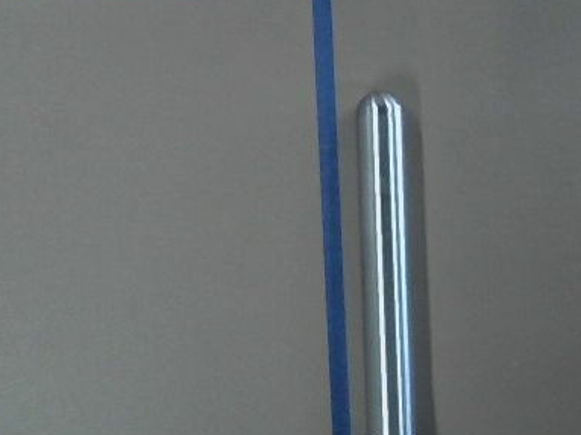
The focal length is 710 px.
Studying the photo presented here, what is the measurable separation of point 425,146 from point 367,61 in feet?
0.175

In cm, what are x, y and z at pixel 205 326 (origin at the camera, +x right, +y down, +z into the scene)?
(-4.4, 5.7, 37.1)

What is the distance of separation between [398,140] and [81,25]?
17.1cm

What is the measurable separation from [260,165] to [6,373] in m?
0.169

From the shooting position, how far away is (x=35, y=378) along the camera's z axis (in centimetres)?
37.1

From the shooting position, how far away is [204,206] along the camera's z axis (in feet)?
1.197

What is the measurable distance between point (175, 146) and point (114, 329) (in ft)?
0.328

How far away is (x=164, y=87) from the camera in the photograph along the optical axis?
0.358 meters

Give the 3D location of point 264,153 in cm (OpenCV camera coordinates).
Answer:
(-1.3, -3.3, 36.3)

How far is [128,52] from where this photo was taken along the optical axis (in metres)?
0.356

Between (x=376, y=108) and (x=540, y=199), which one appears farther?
(x=540, y=199)

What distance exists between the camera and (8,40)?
0.354m

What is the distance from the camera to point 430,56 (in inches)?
14.18

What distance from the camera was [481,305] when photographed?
1.225ft

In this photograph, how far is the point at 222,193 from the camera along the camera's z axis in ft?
1.195

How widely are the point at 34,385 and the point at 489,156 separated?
264 mm

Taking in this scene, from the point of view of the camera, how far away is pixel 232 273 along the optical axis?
0.368m

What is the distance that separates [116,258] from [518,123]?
22.0 centimetres

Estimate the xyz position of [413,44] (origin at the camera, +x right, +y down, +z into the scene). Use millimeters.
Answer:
(63, -89, 359)
